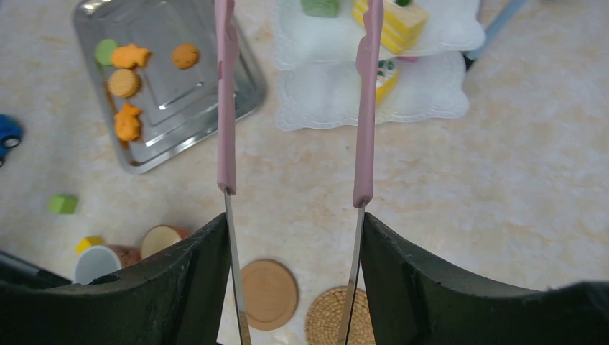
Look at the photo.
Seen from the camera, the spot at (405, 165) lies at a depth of 41 centimetres.
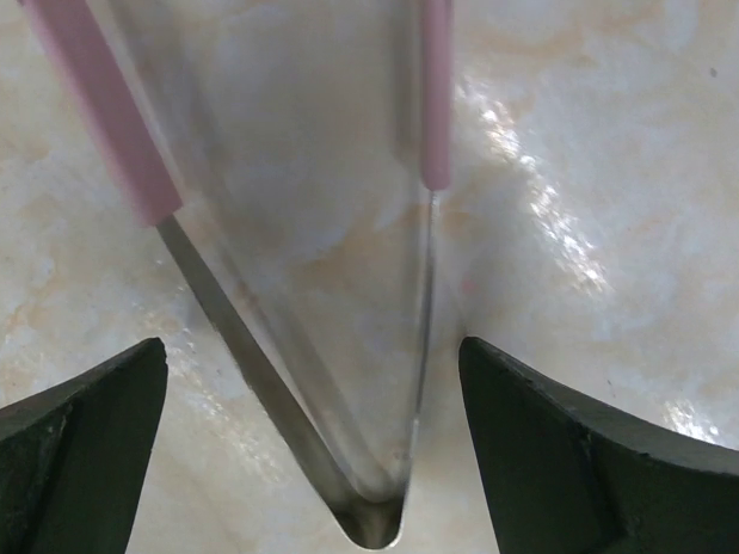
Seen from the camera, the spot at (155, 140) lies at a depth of 14 centimetres.
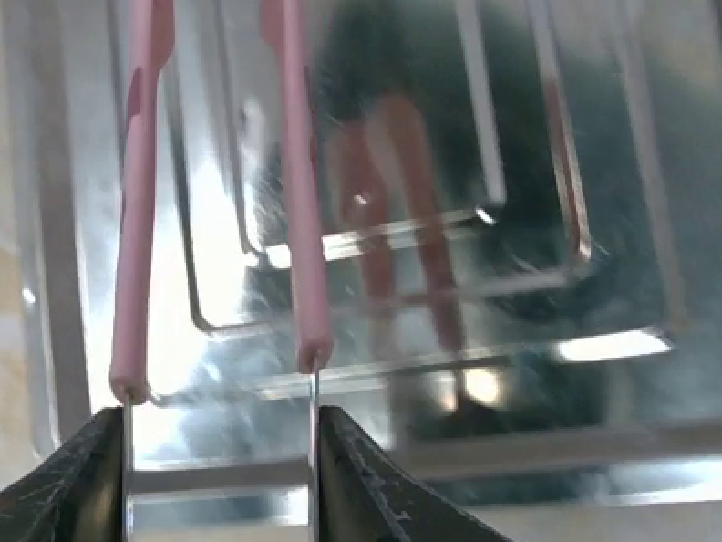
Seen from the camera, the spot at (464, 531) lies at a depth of 9 centimetres.
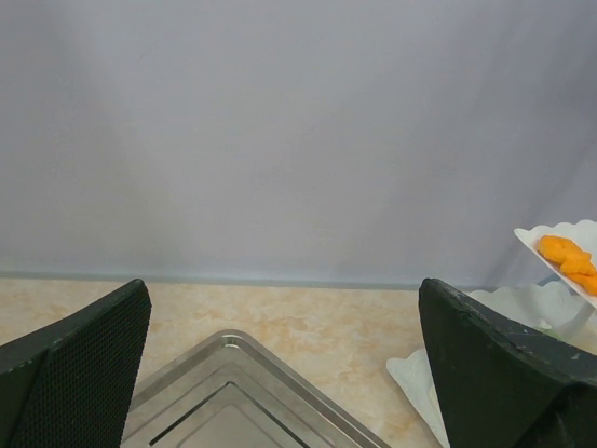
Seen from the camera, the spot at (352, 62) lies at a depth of 60 centimetres.
